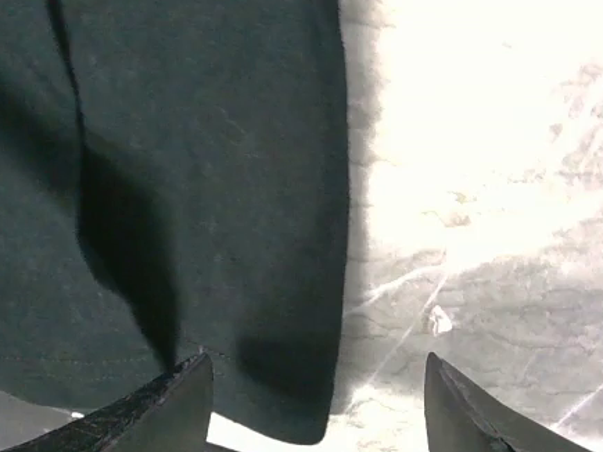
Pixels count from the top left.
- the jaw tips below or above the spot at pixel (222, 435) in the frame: above
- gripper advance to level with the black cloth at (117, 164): 1.7 inches
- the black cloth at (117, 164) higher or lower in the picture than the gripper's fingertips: higher
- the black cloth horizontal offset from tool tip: left: 2.2 inches
